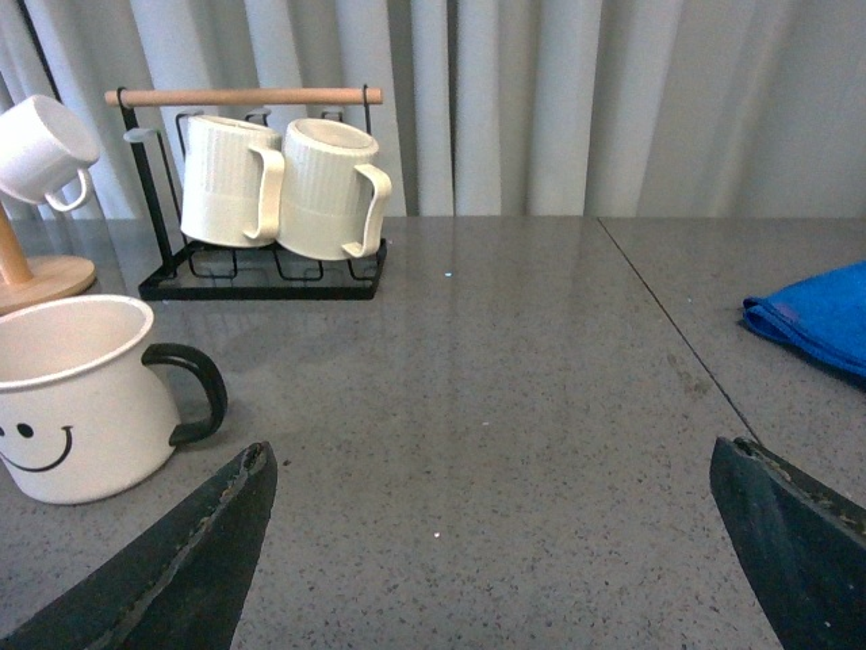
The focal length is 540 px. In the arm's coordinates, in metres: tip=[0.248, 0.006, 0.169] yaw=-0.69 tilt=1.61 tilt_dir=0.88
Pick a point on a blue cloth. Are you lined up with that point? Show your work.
Blue cloth: pixel (819, 316)
Spot straight below the gripper: below the picture
Error right in the picture ≈ 0.293 m
Error up in the picture ≈ 0.305 m
Picture right, in the arm's axes = (cos(yaw), sin(yaw)) = (cos(-0.69), sin(-0.69)) = (0.771, -0.637)
Picture up, in the arm's axes = (-sin(yaw), cos(yaw)) = (0.637, 0.771)
Move = error right × picture right + error up × picture up = 0.293 × (0.771, -0.637) + 0.305 × (0.637, 0.771) = (0.420, 0.049) m
New position = tip + move = (0.248, 0.006) + (0.420, 0.049) = (0.668, 0.055) m
Distance to move = √(0.420² + 0.049²) = 0.423 m
Lined up (within 0.02 m)? 0.423 ≥ 0.02, so no
